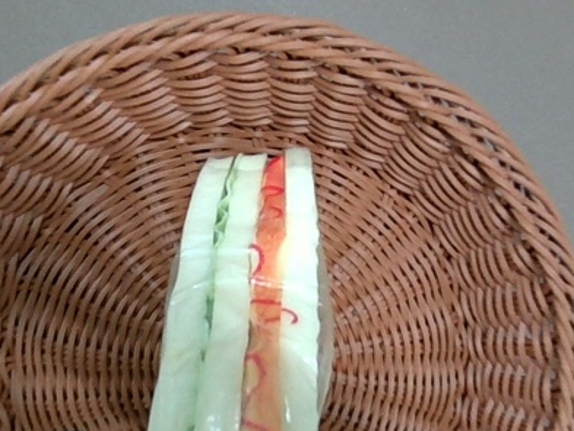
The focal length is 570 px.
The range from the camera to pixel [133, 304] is 0.259 m.
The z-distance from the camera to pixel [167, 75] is 0.232 m.
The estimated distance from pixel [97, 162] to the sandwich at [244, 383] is 0.133 m.
